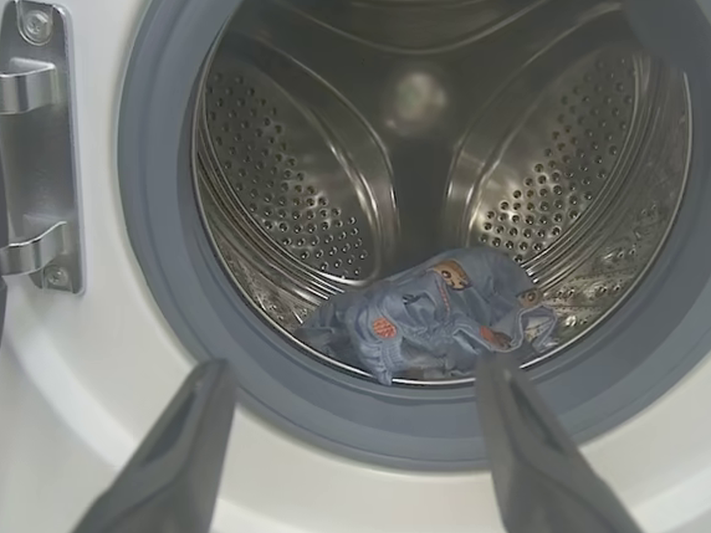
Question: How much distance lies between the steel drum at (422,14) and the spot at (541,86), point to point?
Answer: 12.5 cm

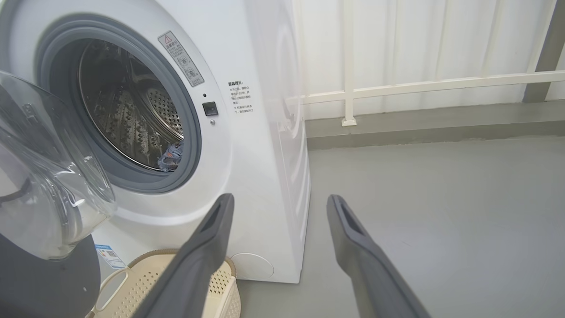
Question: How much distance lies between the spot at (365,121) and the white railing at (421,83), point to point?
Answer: 28.2 cm

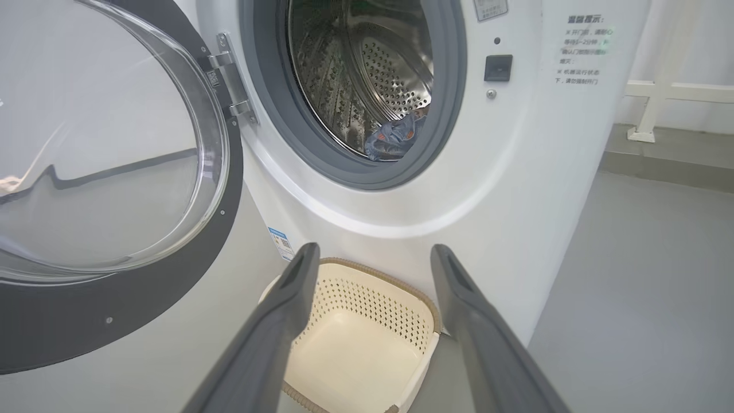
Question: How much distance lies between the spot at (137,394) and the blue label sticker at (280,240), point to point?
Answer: 38.1 cm

